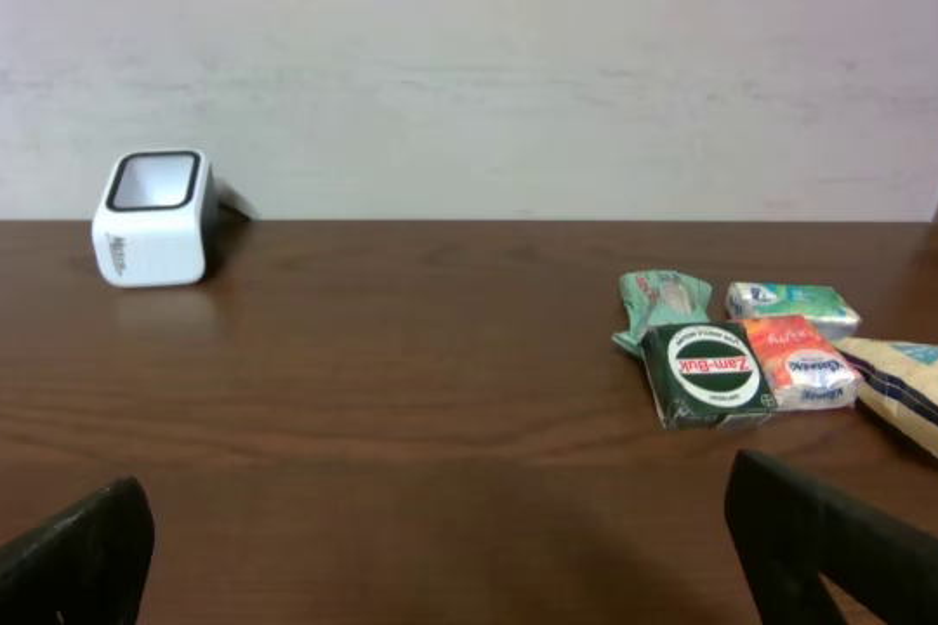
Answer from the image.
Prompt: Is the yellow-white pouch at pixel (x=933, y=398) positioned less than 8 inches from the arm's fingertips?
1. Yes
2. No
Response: 2

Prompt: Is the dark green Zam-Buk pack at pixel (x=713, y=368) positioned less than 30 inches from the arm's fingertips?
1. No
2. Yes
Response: 2

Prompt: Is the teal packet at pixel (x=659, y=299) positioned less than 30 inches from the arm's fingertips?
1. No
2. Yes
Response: 2

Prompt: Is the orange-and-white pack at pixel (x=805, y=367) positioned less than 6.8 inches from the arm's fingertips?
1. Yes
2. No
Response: 2

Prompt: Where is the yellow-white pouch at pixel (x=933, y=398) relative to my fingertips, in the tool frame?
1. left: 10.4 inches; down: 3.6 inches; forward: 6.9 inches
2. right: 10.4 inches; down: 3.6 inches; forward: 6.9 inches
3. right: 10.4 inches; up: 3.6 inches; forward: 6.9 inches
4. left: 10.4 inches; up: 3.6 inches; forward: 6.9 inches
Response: 2

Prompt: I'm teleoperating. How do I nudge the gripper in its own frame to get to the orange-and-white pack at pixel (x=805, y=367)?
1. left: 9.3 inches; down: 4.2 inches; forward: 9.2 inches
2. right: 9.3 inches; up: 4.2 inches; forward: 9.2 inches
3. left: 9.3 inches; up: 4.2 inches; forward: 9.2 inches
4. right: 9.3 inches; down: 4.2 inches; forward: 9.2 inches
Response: 4

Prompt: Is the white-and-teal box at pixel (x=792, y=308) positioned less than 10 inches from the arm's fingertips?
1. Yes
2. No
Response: 2

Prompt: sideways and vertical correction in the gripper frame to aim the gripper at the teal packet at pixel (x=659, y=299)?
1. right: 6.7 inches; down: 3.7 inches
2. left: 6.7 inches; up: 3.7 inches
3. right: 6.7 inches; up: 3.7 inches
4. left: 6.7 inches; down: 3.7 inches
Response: 1

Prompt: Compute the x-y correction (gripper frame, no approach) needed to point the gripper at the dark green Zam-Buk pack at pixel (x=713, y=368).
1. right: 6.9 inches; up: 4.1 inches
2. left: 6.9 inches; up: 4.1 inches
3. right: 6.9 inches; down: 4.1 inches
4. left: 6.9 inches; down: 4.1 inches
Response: 3

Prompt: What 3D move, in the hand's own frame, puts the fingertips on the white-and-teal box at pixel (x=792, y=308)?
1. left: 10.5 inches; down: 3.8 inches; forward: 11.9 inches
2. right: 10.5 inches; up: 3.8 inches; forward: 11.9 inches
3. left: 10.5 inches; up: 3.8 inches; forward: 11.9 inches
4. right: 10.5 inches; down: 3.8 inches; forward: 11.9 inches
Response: 4

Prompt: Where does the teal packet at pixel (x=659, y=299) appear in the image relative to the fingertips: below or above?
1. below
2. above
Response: 2

